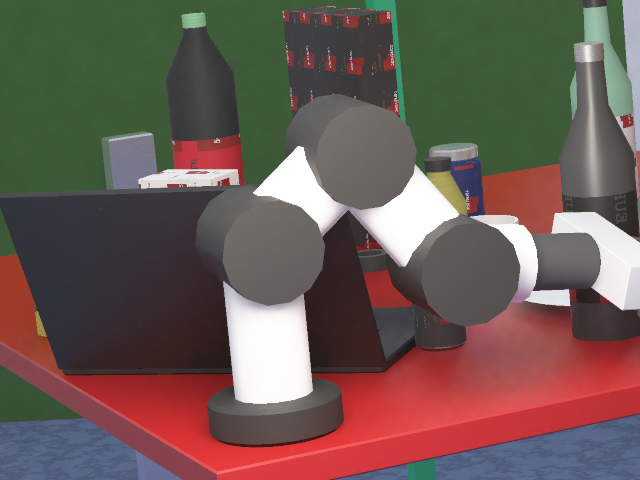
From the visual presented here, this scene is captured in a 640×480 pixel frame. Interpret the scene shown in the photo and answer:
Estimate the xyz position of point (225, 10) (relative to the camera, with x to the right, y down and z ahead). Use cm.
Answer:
(-22.7, -55.2, 584.5)

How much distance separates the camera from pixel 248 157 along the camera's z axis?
5.907m

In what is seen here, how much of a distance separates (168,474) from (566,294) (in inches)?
101.32

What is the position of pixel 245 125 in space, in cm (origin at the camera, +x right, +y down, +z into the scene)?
(-18.1, -27.8, 589.3)

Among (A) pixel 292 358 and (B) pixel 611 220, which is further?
(B) pixel 611 220

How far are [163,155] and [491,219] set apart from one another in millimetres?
3187

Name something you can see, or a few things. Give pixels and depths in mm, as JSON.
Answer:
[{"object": "laptop", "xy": [159, 293], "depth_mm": 2446}, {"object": "bottle", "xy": [598, 189], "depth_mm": 2445}]

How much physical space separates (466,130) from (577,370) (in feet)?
11.396

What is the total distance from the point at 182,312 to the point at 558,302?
44.8 centimetres

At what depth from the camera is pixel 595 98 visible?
245.1cm

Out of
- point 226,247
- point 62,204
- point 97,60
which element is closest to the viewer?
point 226,247

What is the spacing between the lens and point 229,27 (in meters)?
5.851

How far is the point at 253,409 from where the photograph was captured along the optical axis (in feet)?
7.205

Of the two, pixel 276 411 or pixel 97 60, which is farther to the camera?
pixel 97 60

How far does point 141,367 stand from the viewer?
2515 mm

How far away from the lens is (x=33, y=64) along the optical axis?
19.481 feet

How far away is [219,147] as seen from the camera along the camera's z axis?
10.110ft

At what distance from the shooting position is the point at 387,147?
218.9cm
